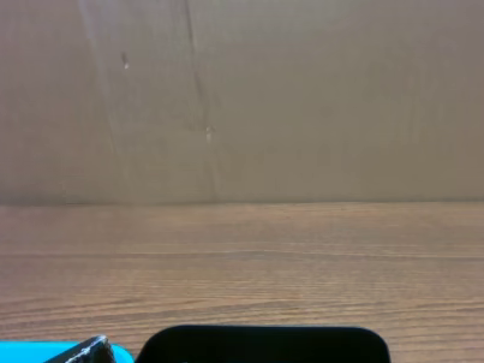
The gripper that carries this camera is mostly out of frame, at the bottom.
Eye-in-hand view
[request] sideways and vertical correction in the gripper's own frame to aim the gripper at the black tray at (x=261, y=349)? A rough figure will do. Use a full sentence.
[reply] The alignment correction needed for the black tray at (x=261, y=349) in the gripper's own frame is 0.03 metres left and 0.16 metres down.
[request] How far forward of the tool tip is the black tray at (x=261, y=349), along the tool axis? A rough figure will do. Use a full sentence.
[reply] Ignoring sideways offset, the black tray at (x=261, y=349) is ahead of the fingertips along the tool axis by 0.18 metres.
